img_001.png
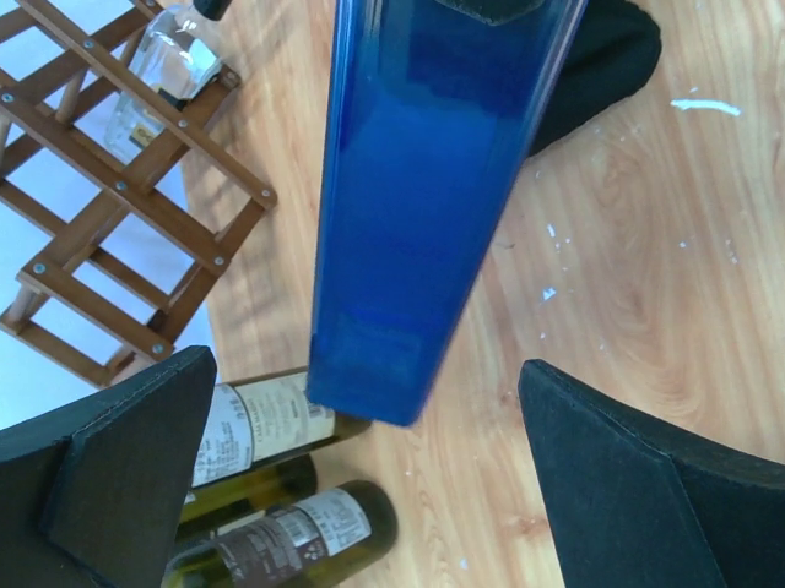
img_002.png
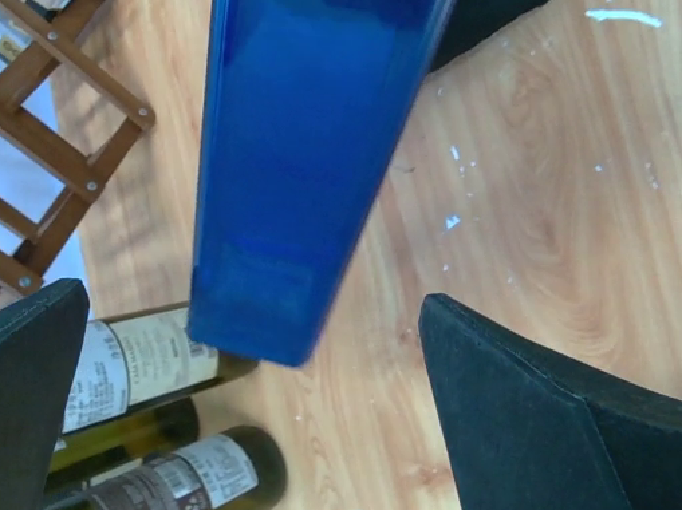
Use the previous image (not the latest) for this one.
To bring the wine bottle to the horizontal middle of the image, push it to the right.
